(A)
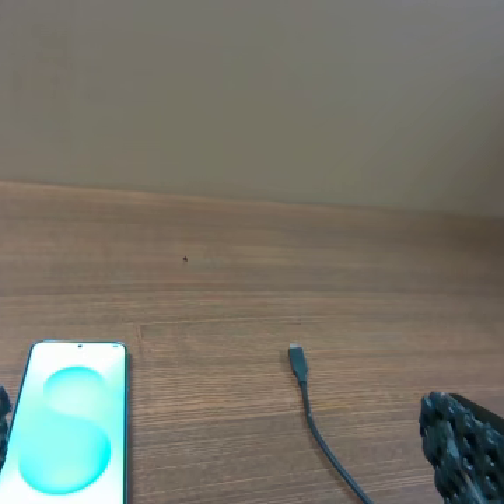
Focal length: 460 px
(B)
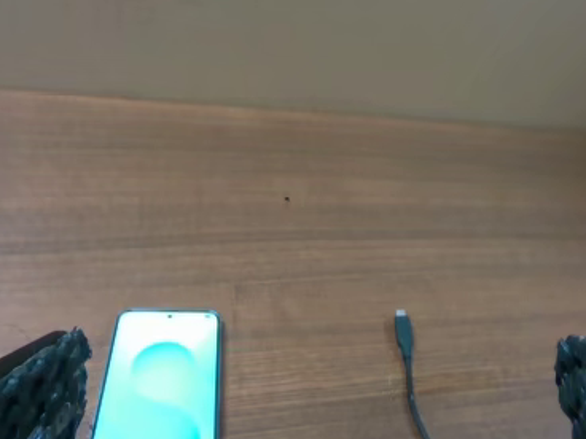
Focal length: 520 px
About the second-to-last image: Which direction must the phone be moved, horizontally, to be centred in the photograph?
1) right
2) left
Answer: 1
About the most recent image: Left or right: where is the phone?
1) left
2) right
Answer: 1
